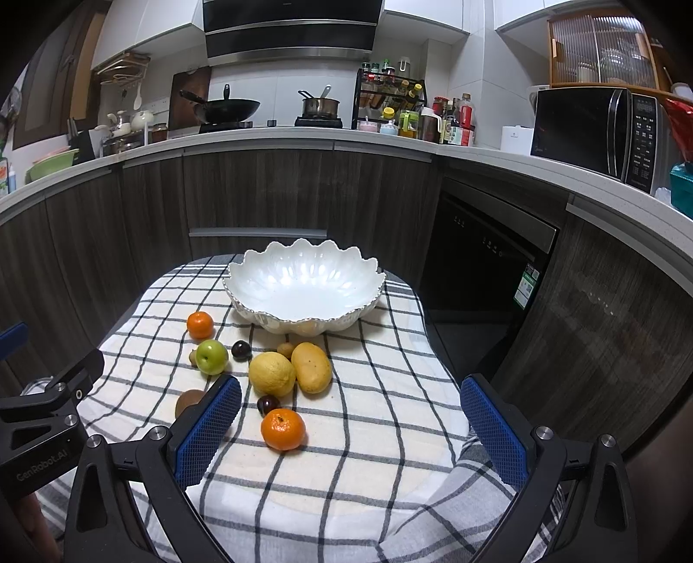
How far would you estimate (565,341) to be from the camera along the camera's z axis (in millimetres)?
335

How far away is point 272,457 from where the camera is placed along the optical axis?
243 millimetres

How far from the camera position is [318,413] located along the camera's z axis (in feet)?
0.995

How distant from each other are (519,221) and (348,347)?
0.435m

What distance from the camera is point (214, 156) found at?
2.628ft

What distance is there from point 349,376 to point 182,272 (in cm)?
48.4

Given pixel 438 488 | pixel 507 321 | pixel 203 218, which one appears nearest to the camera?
pixel 438 488

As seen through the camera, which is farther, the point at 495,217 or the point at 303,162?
the point at 303,162

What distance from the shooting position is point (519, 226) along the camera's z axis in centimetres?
46.7

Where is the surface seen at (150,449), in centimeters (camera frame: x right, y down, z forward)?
(-6.0, 4.5, 5.3)

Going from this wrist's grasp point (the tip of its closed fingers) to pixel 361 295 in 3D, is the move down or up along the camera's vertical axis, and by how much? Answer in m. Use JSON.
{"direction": "up", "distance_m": 0.042}

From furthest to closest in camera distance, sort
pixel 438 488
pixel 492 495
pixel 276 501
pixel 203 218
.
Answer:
1. pixel 203 218
2. pixel 438 488
3. pixel 276 501
4. pixel 492 495

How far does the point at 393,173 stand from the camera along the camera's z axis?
2.924 feet

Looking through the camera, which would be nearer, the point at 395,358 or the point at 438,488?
the point at 438,488

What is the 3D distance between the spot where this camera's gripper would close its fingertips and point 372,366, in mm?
260

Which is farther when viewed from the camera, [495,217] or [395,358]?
[495,217]

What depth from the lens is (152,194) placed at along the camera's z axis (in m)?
0.837

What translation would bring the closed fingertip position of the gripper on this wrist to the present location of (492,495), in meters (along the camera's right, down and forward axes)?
(0.128, 0.141, 0.037)

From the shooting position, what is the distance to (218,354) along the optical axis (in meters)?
0.317

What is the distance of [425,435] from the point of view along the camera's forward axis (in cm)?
28.3

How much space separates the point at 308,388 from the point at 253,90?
155.4cm

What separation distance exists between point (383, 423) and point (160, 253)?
1.194 m

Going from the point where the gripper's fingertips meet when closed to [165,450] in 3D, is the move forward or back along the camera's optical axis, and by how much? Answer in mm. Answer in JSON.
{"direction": "back", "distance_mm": 73}

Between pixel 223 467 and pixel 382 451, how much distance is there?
178mm

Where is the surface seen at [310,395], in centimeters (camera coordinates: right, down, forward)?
(-5.1, 12.5, 32.5)

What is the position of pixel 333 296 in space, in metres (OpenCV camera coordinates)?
(-0.032, -0.003, 0.524)

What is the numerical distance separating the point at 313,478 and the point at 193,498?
0.133m
